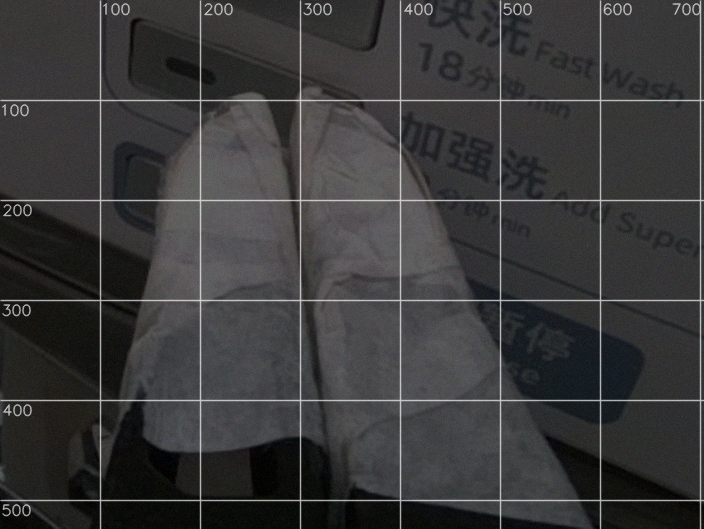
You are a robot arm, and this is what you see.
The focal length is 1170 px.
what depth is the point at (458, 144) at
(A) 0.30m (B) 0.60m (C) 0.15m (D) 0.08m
(C) 0.15m
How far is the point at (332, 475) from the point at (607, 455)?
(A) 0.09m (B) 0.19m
(A) 0.09m
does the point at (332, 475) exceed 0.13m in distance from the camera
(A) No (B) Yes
(A) No
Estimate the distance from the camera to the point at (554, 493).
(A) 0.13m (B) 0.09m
(B) 0.09m
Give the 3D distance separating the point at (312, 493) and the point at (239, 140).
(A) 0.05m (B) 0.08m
(A) 0.05m
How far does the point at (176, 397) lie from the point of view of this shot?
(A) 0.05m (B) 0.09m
(B) 0.09m
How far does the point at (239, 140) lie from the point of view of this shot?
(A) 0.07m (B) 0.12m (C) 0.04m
(B) 0.12m
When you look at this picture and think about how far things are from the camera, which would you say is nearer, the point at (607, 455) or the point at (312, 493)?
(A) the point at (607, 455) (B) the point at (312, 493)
(B) the point at (312, 493)
